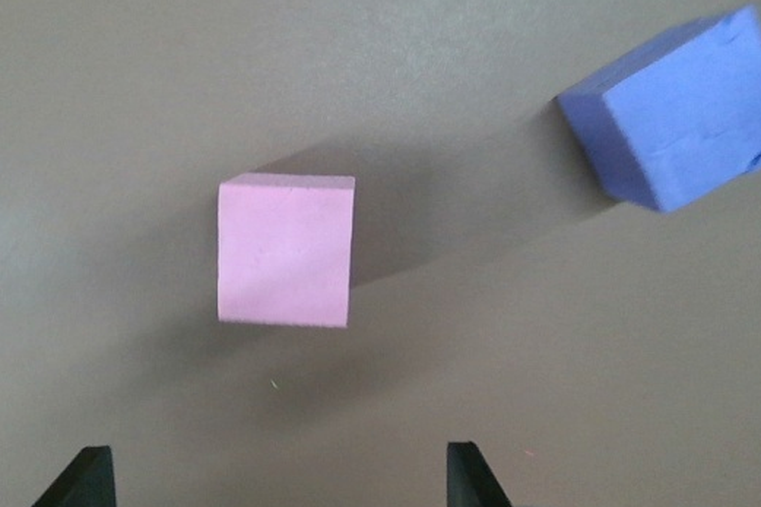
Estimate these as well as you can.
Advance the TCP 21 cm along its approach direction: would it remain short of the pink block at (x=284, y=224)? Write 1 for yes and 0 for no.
0
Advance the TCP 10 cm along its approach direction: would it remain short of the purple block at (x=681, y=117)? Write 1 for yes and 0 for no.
0
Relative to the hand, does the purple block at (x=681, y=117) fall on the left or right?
Right.
